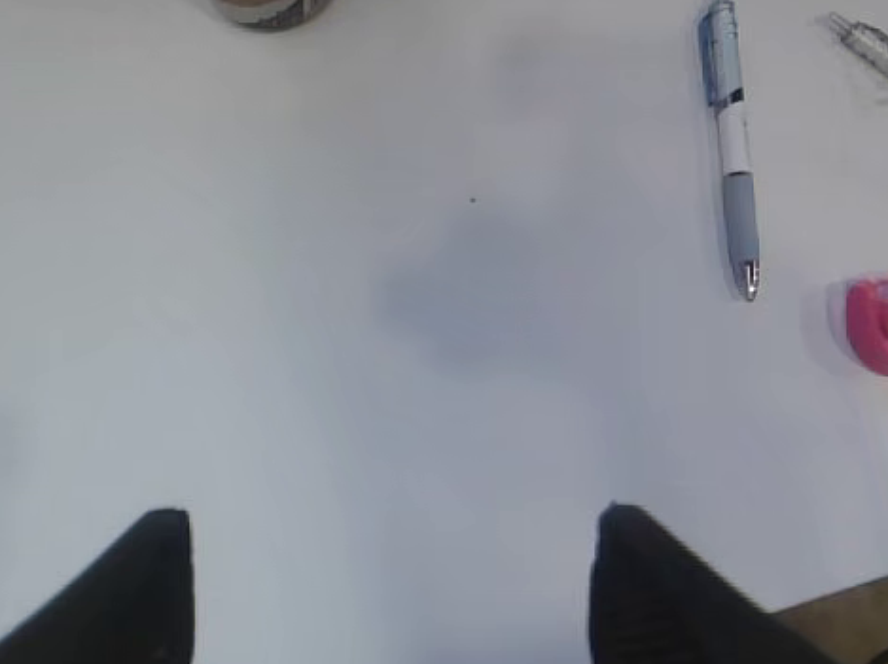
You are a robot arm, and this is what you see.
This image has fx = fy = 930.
In the left-right direction, how far is the pen at column 718, row 29 from the fingers in centimeters?
14.8 right
depth from camera for the pen at column 718, row 29
(Unit: centimeters)
41.6
Using the camera on the wrist, should the hand be nudged up or down to point right at the pen at column 718, row 29?
up
